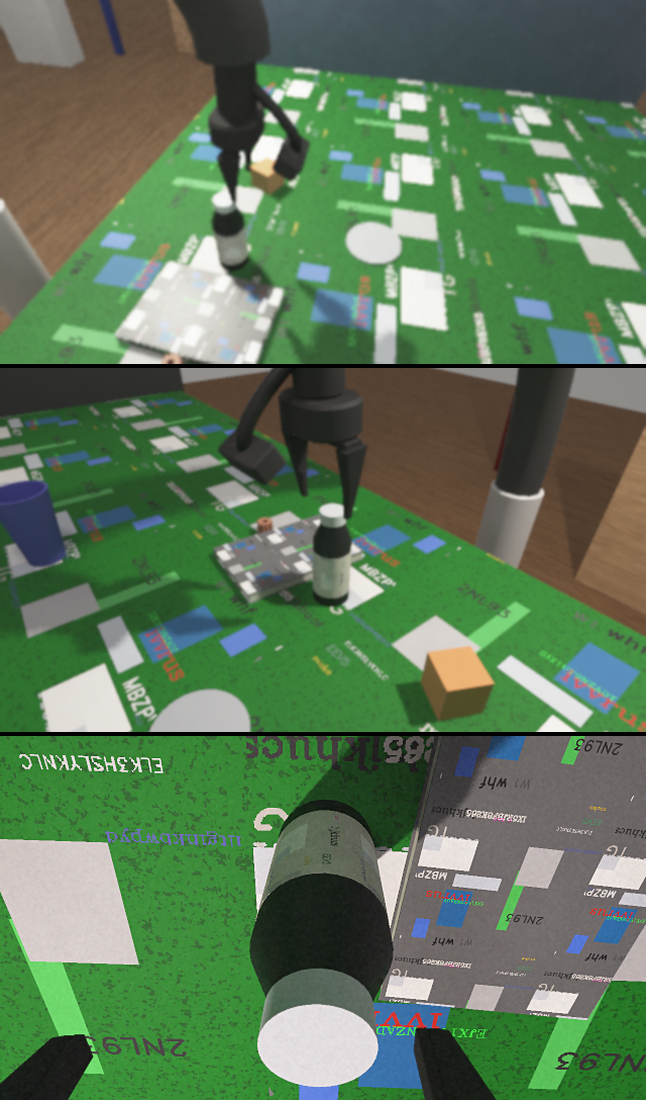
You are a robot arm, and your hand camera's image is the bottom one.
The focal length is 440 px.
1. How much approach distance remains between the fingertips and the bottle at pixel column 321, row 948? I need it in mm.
38 mm.
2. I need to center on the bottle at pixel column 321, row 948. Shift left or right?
Right.
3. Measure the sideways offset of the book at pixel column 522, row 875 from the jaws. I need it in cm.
Right 10.6 cm.
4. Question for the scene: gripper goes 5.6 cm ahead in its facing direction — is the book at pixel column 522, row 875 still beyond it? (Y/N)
Y.
